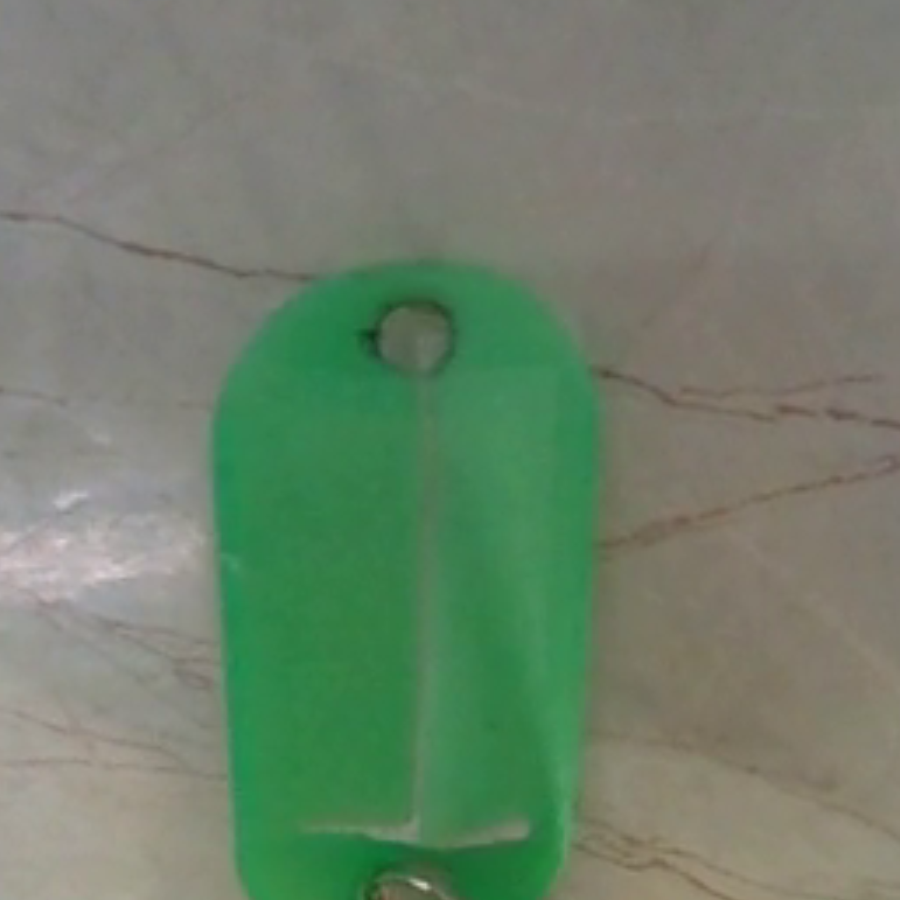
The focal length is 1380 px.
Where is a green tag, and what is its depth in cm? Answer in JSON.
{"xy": [411, 421], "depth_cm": 7.8}
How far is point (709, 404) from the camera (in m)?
0.080
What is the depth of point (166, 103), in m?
0.075
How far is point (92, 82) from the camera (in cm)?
7.5
